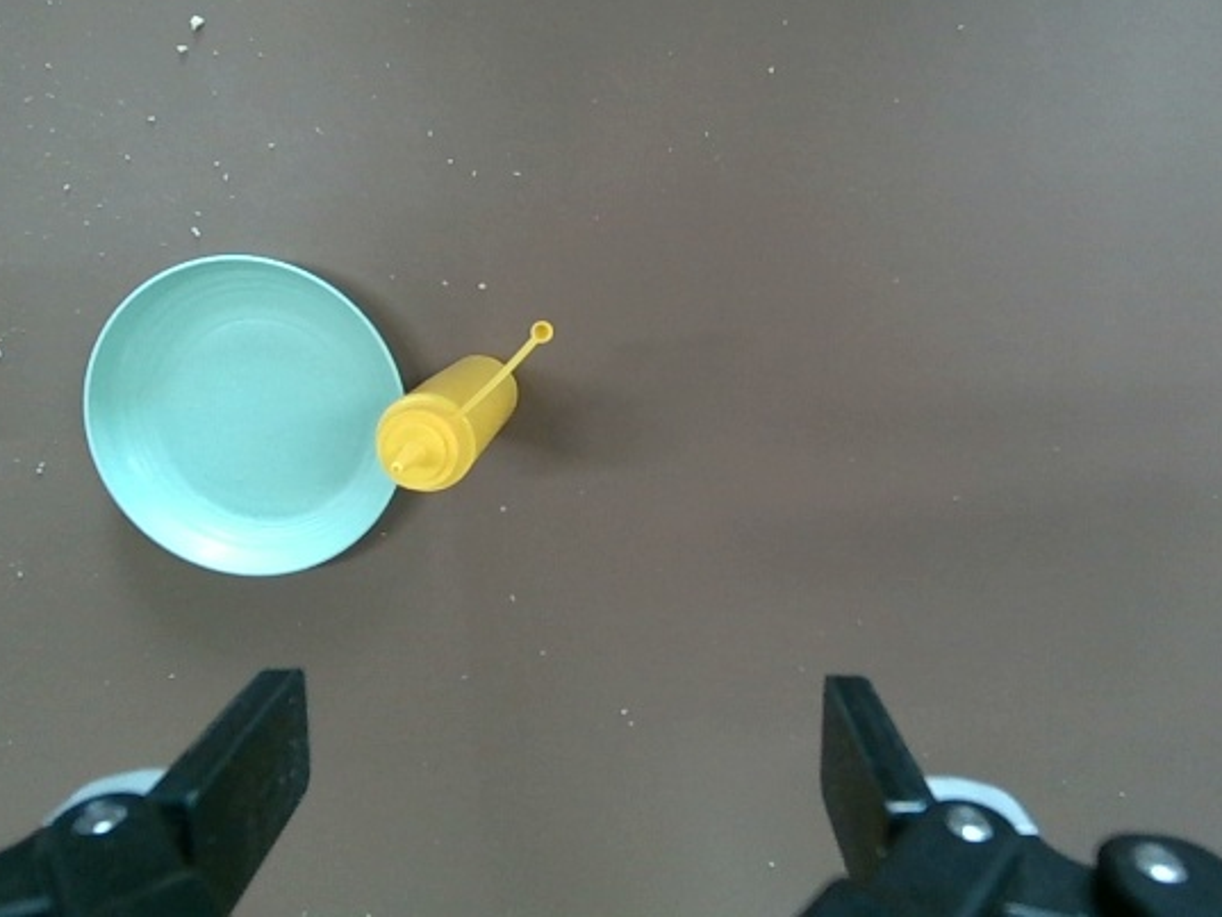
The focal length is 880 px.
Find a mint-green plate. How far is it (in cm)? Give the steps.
Location: (240, 381)
Opposite edges: (230, 571), (252, 258)
Size in the image = √((252 − 230)² + (571 − 258)²) = 314 px
True size ≈ 19.6 cm
Distance from the camera = focal length × true size ÷ size in the image = 880 × 19.6 ÷ 314 = 54.9 cm
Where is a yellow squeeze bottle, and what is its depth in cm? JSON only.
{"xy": [440, 426], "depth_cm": 39.8}
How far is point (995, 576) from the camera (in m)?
0.567
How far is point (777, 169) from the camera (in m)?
0.529
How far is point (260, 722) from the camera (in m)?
0.130
